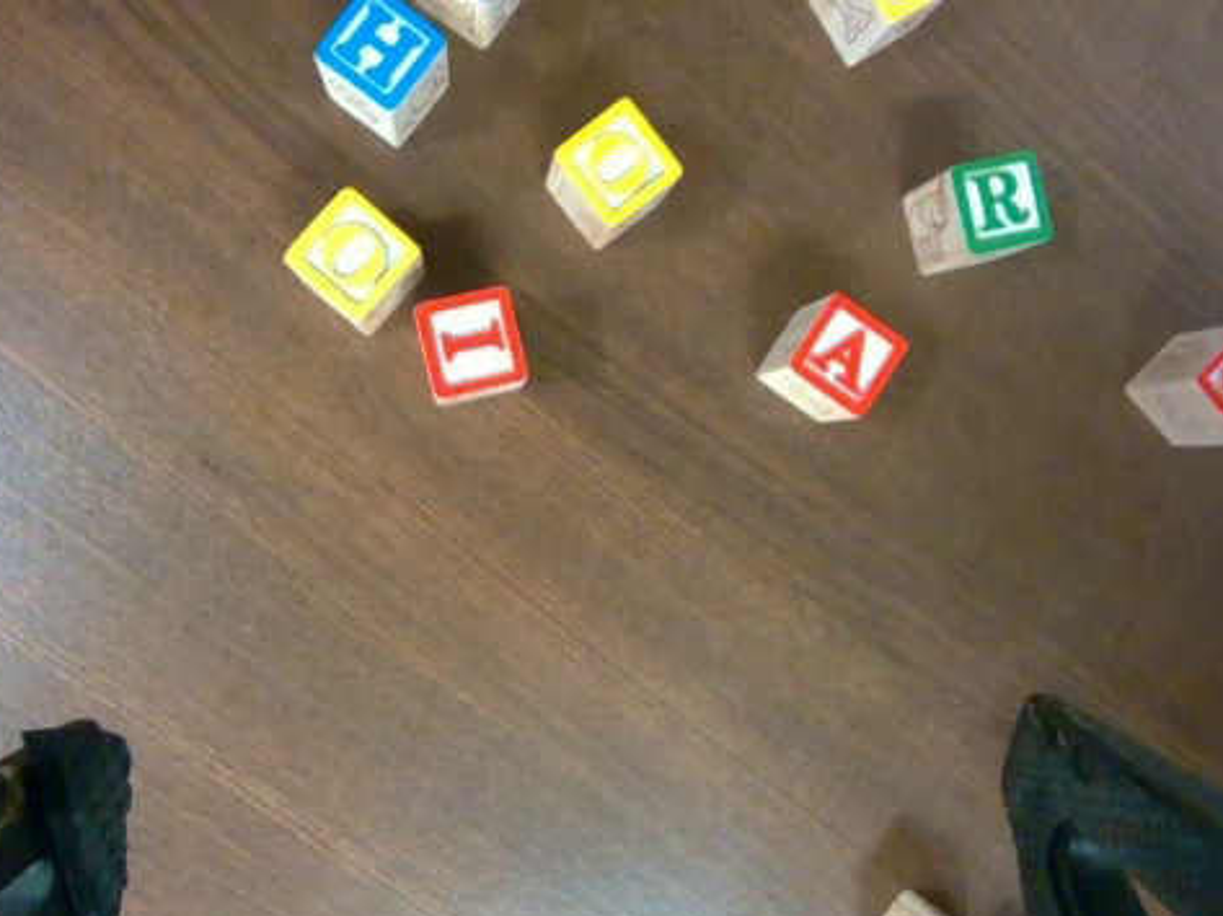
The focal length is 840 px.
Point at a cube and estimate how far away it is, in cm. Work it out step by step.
Position in the image: (611, 177)
Edge pixels: (580, 133), (643, 213)
Apparent size = √((643 − 580)² + (213 − 133)²) = 102 px
Physical size ≈ 3.1 cm
Depth = focal length × physical size ÷ apparent size = 840 × 3.1 ÷ 102 = 25.5 cm
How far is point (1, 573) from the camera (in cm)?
27.5
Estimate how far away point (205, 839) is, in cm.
28.1
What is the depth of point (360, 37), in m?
0.254
